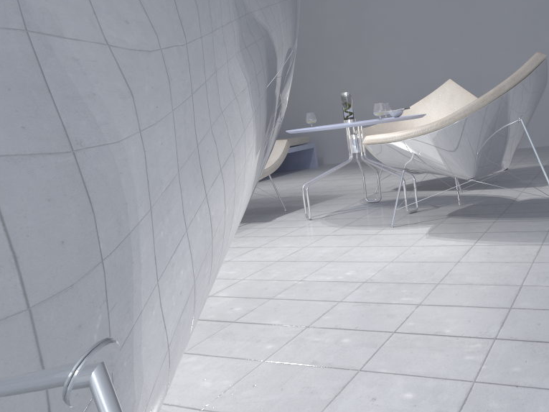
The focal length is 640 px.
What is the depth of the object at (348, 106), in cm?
383.7
